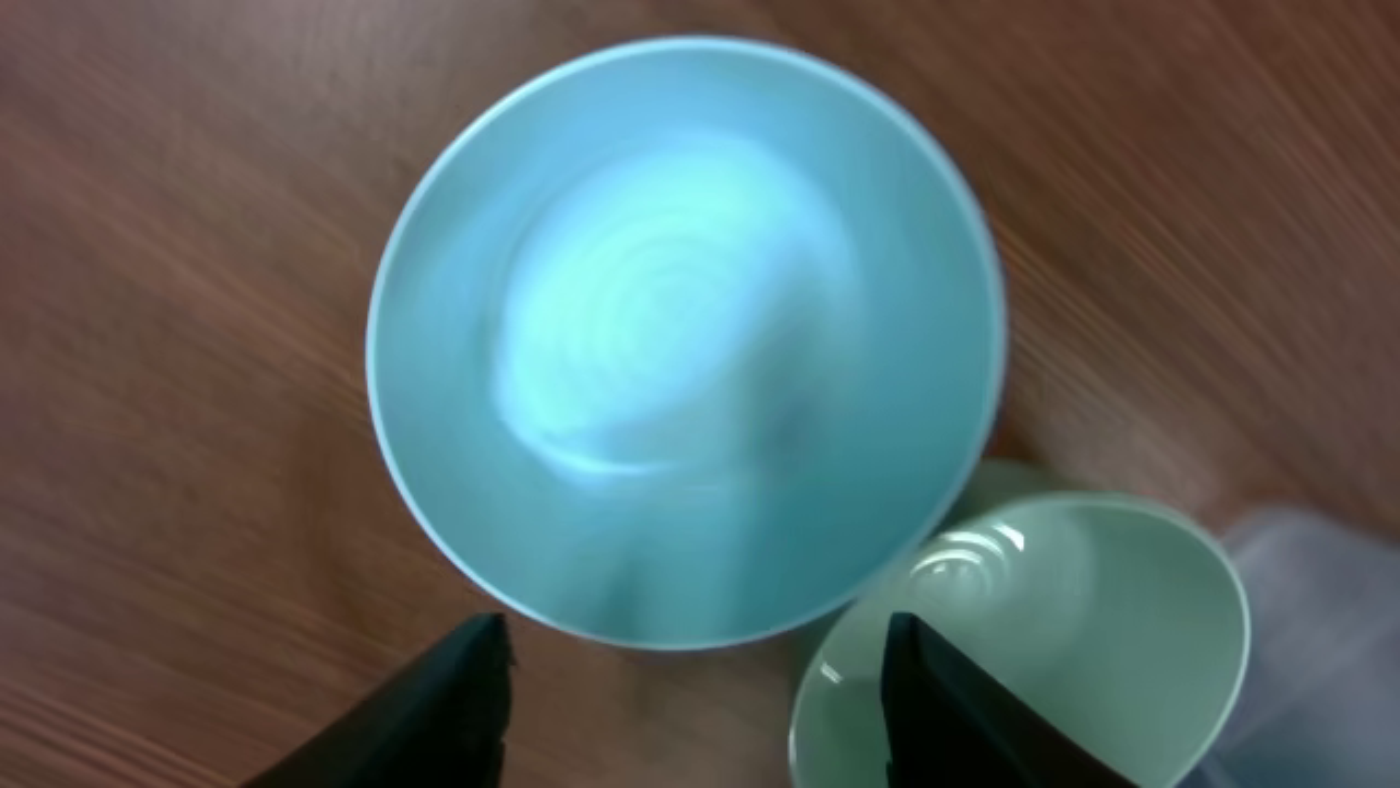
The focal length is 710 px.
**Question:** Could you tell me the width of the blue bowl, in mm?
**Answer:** 119 millimetres.

